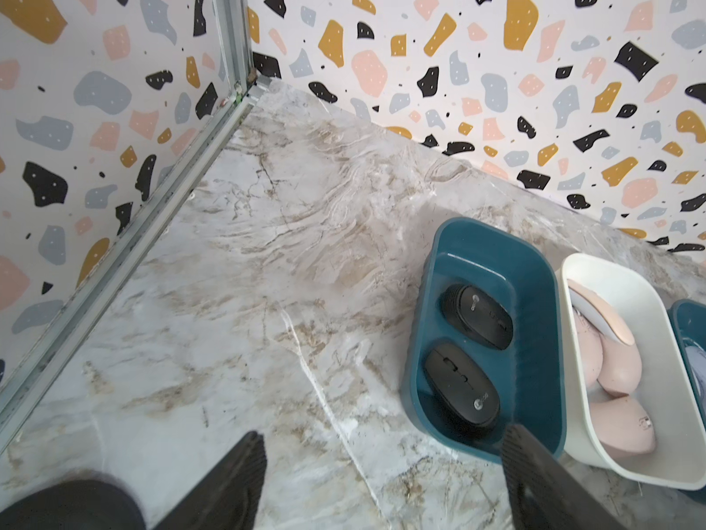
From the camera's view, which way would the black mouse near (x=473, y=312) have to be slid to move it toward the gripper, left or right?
left
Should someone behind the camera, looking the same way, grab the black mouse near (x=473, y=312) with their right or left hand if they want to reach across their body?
left
